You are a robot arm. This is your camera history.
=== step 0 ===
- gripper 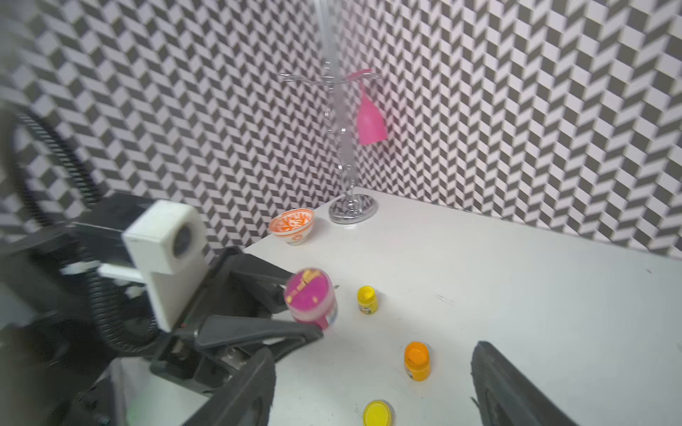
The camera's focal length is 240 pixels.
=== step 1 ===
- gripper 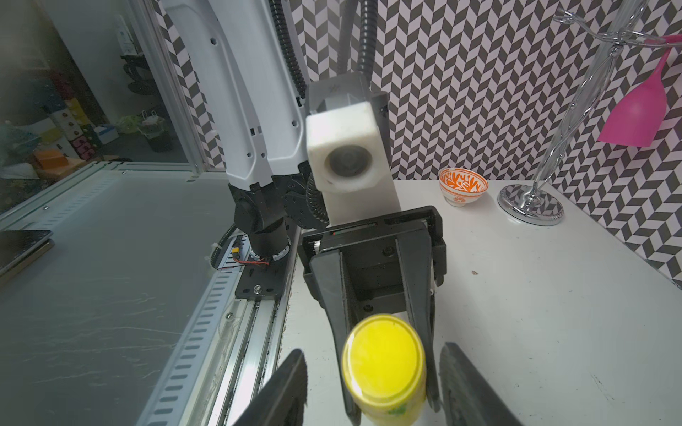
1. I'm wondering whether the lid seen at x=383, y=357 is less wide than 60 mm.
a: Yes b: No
a
